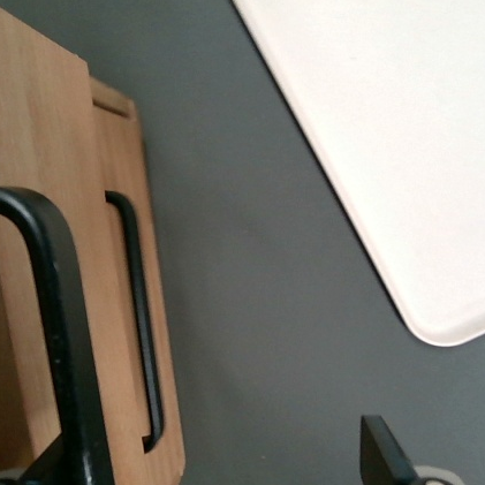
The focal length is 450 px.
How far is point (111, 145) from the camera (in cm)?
32.2
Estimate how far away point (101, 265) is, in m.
0.215
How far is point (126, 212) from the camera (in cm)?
26.7
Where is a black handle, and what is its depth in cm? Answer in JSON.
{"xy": [126, 211], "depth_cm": 26.7}
